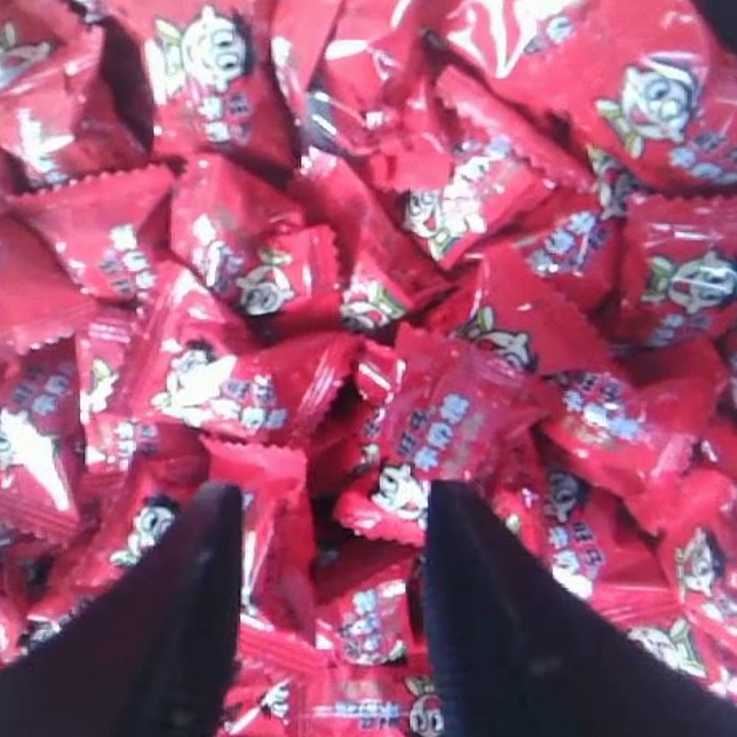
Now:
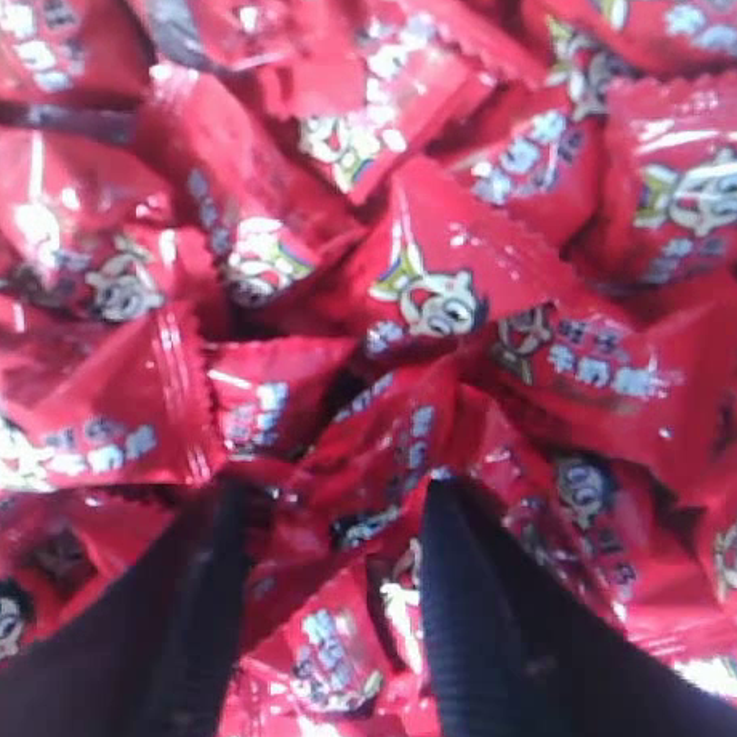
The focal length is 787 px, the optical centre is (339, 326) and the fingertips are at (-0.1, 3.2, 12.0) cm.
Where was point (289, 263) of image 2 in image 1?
[389, 306]
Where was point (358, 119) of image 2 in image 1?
[450, 208]
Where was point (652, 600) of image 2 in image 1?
[614, 578]
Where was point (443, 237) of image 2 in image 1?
[512, 306]
